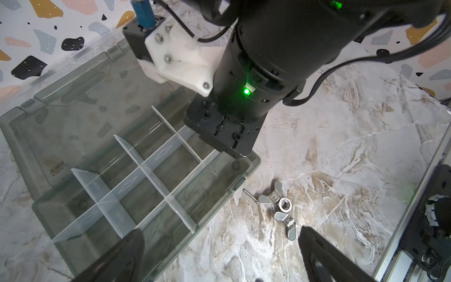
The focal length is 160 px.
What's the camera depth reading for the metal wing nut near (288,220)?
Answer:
28.2 centimeters
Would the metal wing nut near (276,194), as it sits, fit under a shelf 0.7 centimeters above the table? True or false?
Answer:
False
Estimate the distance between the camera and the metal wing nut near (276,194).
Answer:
28.5 centimeters
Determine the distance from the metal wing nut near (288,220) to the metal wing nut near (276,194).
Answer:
4.6 centimeters
